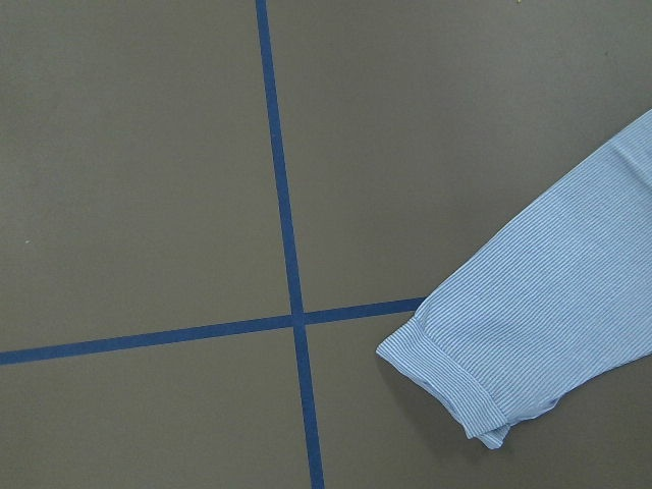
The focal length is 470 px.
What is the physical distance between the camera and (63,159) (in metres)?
0.415

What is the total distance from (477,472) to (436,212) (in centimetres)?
21.0

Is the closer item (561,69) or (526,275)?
(526,275)

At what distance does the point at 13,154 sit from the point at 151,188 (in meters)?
0.127

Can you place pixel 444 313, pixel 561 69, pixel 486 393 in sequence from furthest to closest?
1. pixel 561 69
2. pixel 444 313
3. pixel 486 393

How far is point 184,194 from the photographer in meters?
0.409

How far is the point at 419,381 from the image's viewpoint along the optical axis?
0.366 meters

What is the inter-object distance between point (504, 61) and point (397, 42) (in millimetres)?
102

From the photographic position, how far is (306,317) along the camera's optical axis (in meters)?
0.388

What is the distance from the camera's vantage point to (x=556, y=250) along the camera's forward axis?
401 mm

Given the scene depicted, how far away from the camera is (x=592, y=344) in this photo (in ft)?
1.263

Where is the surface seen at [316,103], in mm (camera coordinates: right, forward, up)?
(-9, 431, 131)

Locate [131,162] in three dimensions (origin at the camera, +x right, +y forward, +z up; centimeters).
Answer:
(-17.0, 41.5, 7.4)

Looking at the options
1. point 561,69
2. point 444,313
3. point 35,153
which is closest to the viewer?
point 444,313

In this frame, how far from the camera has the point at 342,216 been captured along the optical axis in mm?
407

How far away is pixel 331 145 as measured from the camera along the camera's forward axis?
42.2cm

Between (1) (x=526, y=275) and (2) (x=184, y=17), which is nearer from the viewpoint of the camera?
(1) (x=526, y=275)

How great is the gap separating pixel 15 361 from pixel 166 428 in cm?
13.4

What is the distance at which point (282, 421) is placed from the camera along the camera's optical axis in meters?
0.370

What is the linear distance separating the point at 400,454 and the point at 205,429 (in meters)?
0.153

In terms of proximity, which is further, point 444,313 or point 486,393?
point 444,313

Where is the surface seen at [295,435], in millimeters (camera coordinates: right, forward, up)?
(-24, 368, -146)

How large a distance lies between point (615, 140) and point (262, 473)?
0.414m
